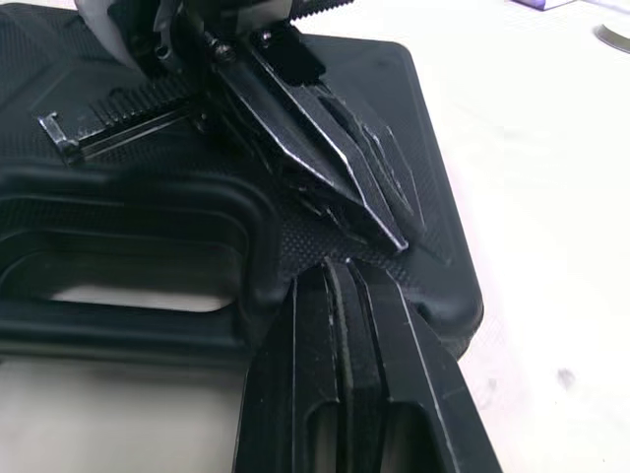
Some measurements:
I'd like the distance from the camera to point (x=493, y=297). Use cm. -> about 16.5 cm
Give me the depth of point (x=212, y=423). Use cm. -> about 11.6 cm
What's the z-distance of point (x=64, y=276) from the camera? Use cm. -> about 14.3 cm
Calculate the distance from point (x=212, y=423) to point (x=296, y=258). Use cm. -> about 5.7 cm
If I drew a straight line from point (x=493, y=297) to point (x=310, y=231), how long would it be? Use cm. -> about 9.8 cm
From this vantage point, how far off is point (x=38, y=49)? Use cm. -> about 16.3 cm
